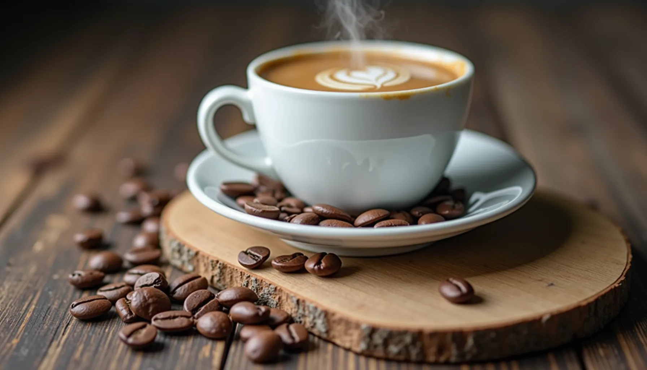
I want to know how far the roasted coffee bean located at (173,321) is from the camera. Use a full sentence.
From the viewpoint of this photo, the roasted coffee bean located at (173,321) is 43.4 cm away.
size check: the white saucer or the white coffee cup, which wins? Use a full sentence.
For the white saucer versus the white coffee cup, the larger object is the white saucer.
Give me the longest visible dimension of the roasted coffee bean located at (173,321). Use a full sentence.
The longest measurement of the roasted coffee bean located at (173,321) is around 1.6 cm.
between the white saucer and the white coffee cup which is further from camera
Use a full sentence.
In terms of distance to the camera, between the white saucer and the white coffee cup the larger belongs to the white saucer.
